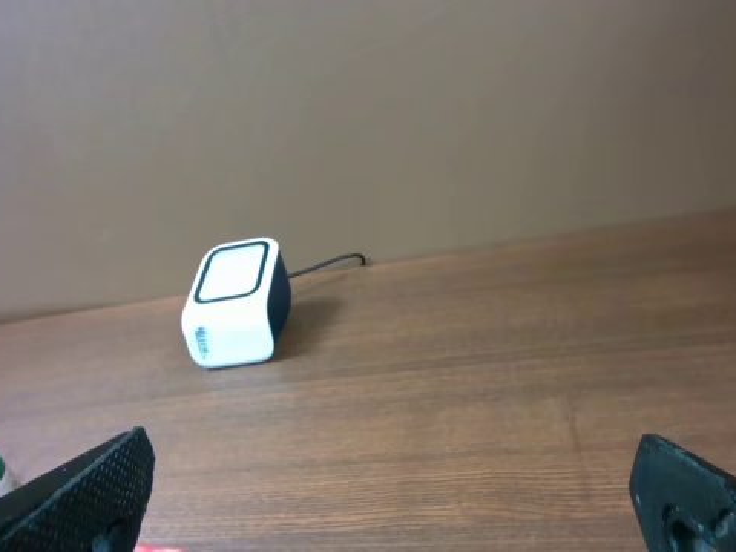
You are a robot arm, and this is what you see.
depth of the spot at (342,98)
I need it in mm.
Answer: Depth: 555 mm.
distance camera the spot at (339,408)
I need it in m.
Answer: It's roughly 0.40 m from the lens.
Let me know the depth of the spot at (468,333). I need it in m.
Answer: Depth: 0.45 m.
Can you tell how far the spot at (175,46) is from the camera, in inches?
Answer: The camera is 22 in from the spot at (175,46).
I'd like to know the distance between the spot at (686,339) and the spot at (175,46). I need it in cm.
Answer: Roughly 58 cm.
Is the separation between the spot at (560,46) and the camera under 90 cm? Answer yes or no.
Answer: Yes.
